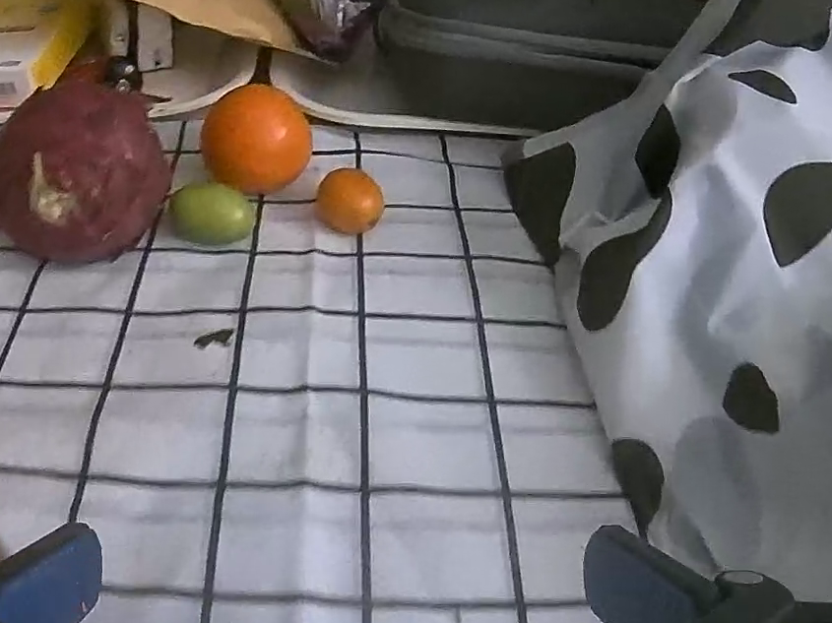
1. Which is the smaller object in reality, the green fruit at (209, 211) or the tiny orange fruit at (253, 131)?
green fruit
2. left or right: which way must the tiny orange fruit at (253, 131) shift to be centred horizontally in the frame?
right
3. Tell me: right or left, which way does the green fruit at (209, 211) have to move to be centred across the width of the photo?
right
